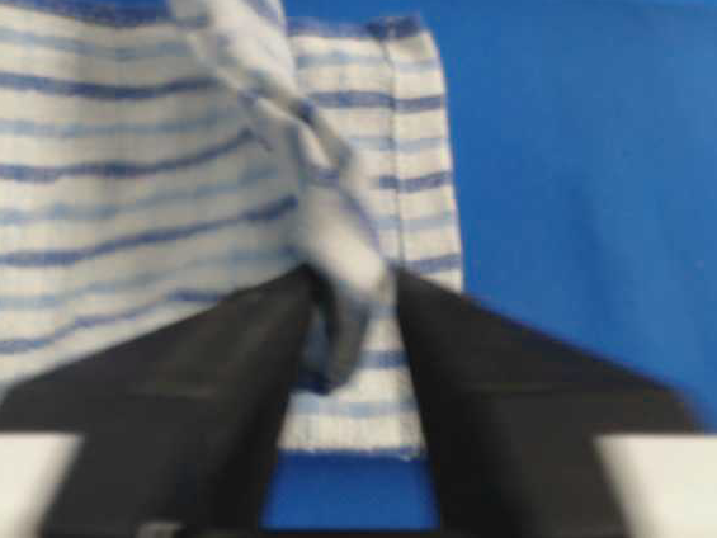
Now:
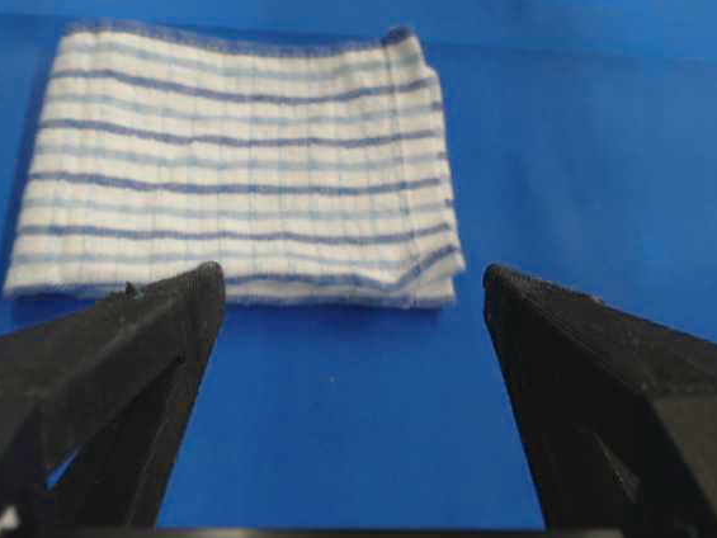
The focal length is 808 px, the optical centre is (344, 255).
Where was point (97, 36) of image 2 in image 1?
out of view
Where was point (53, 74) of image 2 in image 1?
out of view
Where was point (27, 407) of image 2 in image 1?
on the gripper
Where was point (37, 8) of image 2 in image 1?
out of view
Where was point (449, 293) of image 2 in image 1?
hidden
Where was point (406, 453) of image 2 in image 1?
out of view
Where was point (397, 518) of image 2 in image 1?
out of view
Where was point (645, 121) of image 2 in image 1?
out of view
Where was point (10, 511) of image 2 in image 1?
on the gripper
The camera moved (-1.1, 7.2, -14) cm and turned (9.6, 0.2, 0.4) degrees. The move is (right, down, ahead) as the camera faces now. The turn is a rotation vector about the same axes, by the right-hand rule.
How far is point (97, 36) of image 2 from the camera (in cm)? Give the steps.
Same point in image 1: out of view, so can't triangulate
Estimated depth ≈ 39.5 cm
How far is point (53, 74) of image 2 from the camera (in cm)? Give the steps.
Same point in image 1: out of view, so can't triangulate
Estimated depth ≈ 38.7 cm
